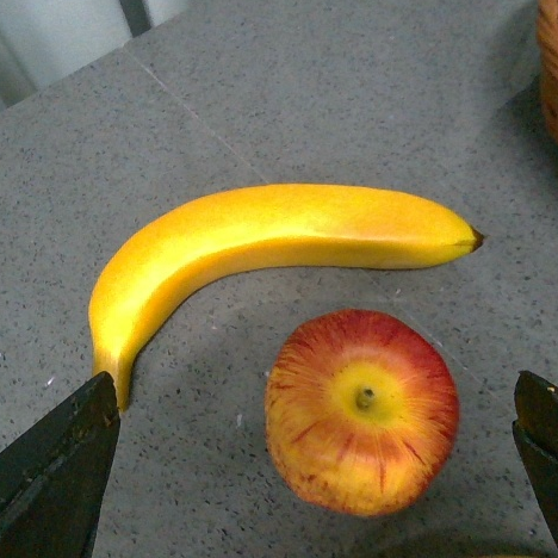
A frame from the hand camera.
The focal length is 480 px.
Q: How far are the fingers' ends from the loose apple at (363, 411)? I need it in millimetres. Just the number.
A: 56
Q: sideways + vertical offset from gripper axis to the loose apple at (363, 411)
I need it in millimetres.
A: 22 right, 41 down
